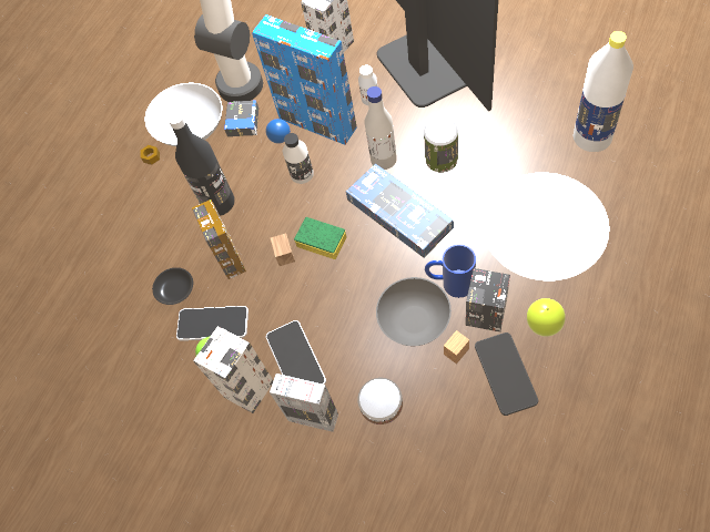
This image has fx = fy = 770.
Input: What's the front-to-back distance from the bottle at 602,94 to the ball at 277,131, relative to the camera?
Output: 23 cm
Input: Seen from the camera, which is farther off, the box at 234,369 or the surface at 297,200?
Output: the surface at 297,200
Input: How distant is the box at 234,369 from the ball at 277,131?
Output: 64 cm
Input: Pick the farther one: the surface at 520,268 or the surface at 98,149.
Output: the surface at 98,149
